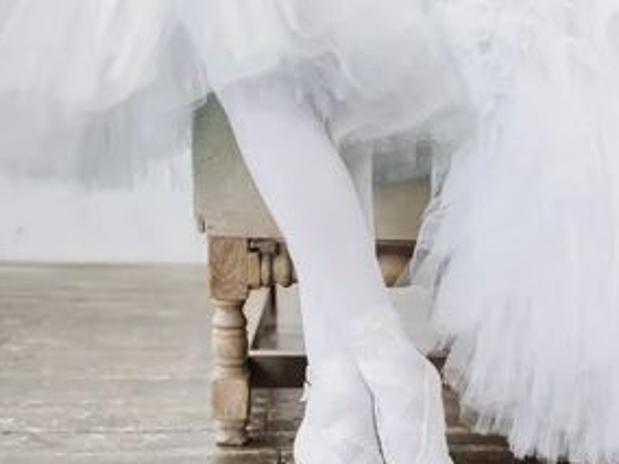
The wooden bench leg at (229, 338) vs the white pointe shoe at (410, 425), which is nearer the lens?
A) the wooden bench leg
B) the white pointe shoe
B
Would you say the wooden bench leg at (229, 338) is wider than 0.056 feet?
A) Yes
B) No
A
